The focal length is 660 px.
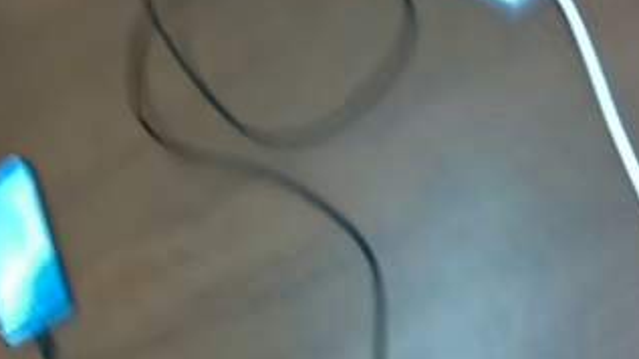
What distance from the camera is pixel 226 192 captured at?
1.698ft

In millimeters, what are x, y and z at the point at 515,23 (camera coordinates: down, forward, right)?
(-111, 483, 139)

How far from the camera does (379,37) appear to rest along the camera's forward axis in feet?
1.688

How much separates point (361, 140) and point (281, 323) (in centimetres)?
14.8

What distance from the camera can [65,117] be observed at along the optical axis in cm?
59.4

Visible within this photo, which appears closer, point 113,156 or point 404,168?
point 404,168

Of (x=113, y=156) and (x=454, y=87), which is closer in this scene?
(x=454, y=87)

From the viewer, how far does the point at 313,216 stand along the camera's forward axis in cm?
48.8

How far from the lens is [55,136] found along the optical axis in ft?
1.943

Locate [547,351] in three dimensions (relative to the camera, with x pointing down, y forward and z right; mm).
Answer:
(108, 413, 141)

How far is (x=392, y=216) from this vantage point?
1.540 ft

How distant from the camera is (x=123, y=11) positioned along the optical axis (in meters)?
0.609

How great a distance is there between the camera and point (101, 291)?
52.7 centimetres

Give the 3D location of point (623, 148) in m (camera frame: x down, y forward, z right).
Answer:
(-0.020, 0.435, 0.195)

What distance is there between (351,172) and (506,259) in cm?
12.6

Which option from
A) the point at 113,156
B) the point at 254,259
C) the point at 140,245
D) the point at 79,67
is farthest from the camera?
the point at 79,67

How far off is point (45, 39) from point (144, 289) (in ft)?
0.938

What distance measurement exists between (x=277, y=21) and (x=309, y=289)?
226 millimetres

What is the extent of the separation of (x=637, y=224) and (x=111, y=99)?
0.430 metres

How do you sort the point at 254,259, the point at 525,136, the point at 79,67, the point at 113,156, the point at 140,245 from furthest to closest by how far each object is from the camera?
1. the point at 79,67
2. the point at 113,156
3. the point at 140,245
4. the point at 254,259
5. the point at 525,136

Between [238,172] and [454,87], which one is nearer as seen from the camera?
[454,87]

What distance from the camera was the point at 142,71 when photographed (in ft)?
1.905

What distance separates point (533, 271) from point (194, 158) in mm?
274
